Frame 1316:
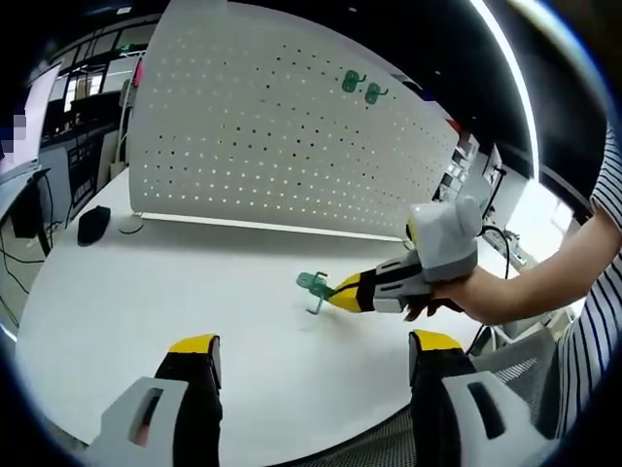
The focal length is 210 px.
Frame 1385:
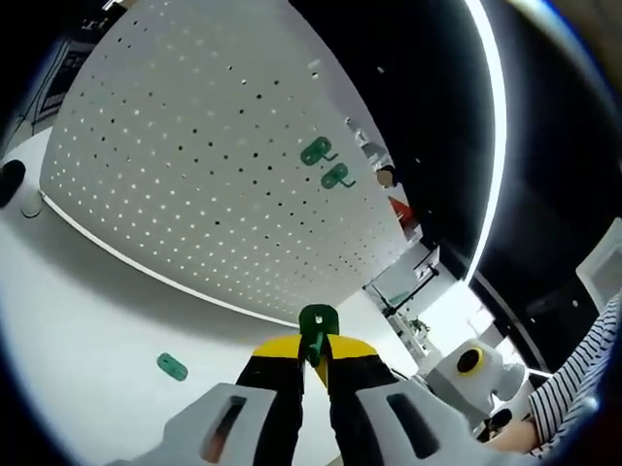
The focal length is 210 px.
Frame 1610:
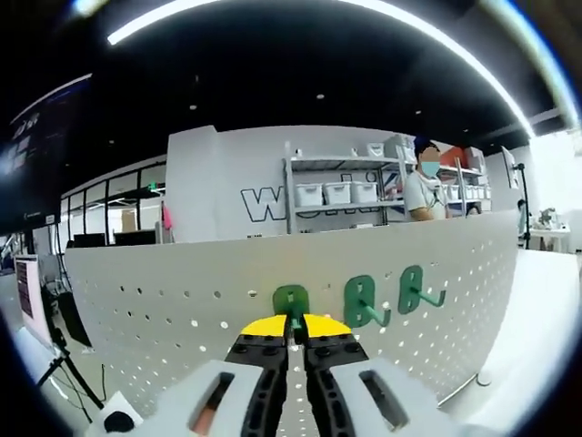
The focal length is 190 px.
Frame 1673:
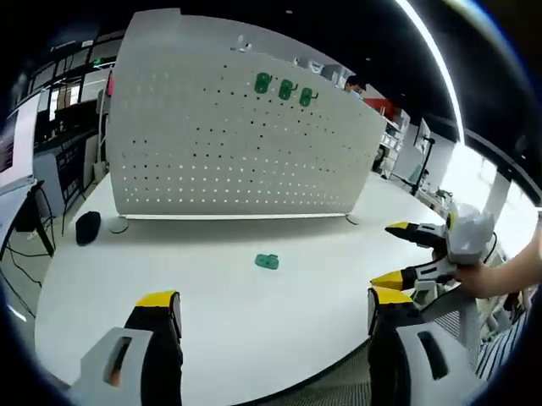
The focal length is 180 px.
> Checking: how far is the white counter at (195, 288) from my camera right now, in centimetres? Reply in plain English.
The distance from the camera to the white counter at (195, 288) comes out to 24.5 centimetres.
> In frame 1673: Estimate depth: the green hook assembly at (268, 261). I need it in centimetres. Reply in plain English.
From the lens, the green hook assembly at (268, 261) is about 32.7 centimetres away.
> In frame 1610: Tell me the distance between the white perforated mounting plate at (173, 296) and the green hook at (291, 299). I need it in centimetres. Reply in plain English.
The 3D distance between the white perforated mounting plate at (173, 296) and the green hook at (291, 299) comes to 9.2 centimetres.
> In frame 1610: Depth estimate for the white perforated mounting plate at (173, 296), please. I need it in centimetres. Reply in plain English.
The distance from the camera to the white perforated mounting plate at (173, 296) is 12.2 centimetres.
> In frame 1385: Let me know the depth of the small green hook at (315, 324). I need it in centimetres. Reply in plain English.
Relative to the camera, the small green hook at (315, 324) sits at a depth of 11.6 centimetres.
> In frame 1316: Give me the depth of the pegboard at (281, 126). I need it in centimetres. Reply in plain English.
The pegboard at (281, 126) is at a depth of 29.7 centimetres.
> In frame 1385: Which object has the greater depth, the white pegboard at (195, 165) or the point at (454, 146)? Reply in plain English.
Comparing how far the white pegboard at (195, 165) and the point at (454, 146) are from the camera, the farther is the point at (454, 146).
